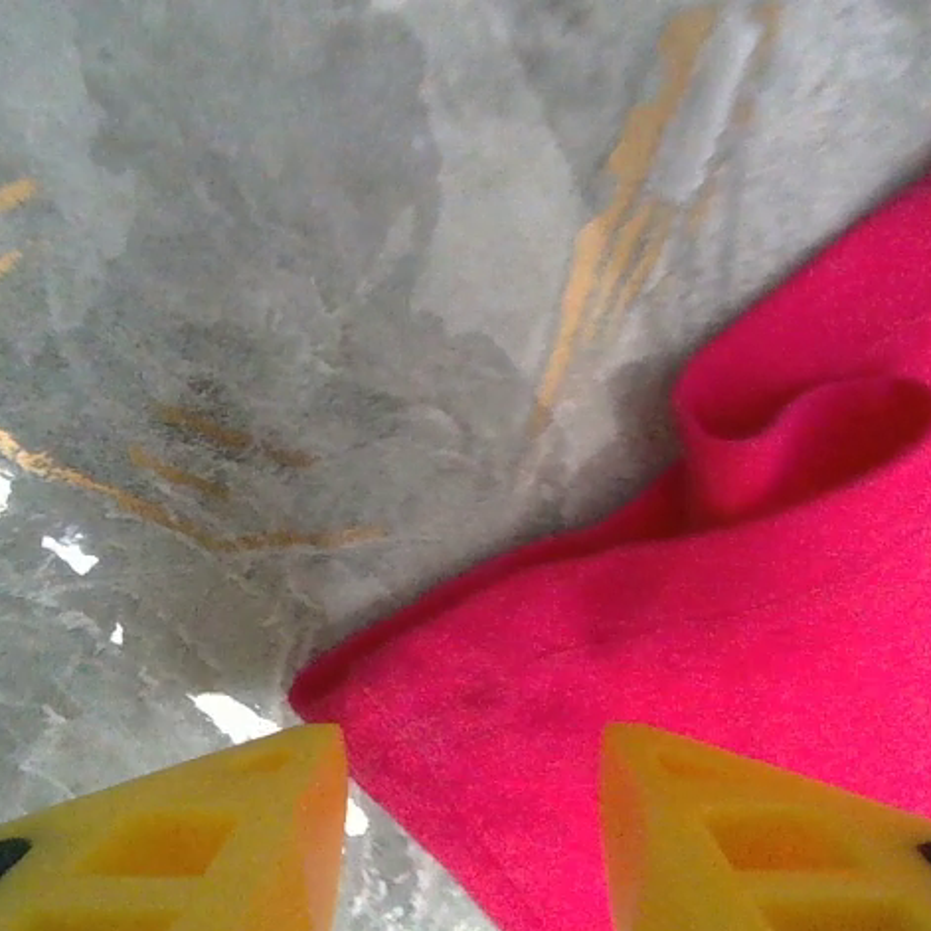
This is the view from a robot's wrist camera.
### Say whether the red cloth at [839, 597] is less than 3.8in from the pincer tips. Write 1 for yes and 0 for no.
1

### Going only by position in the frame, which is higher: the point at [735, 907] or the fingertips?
the fingertips

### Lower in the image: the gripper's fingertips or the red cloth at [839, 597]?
the gripper's fingertips

